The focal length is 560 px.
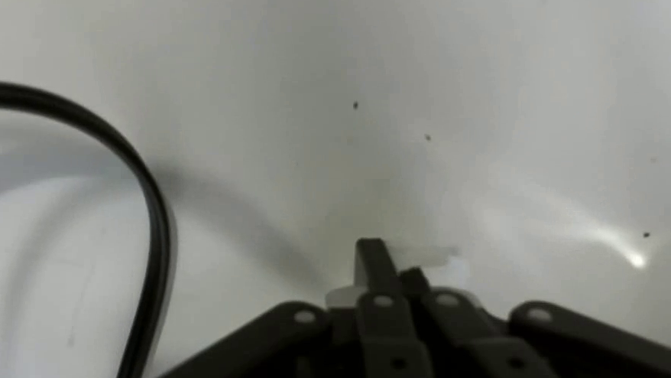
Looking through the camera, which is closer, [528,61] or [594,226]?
[528,61]

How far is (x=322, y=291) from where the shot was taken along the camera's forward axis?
19.0cm

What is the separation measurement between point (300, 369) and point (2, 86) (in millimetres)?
103

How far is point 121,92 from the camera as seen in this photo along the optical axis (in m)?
0.146

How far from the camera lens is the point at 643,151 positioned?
0.206 metres

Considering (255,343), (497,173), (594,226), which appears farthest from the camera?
(594,226)

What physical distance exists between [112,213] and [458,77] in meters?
0.110

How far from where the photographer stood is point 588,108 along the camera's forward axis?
0.192 m

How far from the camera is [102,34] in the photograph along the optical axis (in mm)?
140

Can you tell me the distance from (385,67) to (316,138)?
0.093 ft

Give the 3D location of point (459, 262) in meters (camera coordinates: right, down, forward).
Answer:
(0.043, 0.026, 0.202)

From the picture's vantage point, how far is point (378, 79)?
0.547ft

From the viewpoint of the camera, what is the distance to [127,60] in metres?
0.144

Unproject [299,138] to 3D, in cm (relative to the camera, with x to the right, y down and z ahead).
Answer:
(-1.1, -1.5, 16.7)

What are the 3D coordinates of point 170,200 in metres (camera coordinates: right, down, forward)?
(-0.049, 0.003, 0.162)

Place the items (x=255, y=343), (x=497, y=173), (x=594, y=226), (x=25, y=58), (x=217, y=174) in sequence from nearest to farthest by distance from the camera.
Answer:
1. (x=255, y=343)
2. (x=25, y=58)
3. (x=217, y=174)
4. (x=497, y=173)
5. (x=594, y=226)

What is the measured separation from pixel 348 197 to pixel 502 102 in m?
0.056

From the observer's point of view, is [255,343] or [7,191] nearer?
[255,343]

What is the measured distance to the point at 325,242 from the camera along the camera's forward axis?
18.3cm

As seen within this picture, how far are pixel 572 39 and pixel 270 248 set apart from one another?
4.43 inches

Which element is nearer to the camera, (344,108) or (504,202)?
(344,108)

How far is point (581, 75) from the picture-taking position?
0.187m
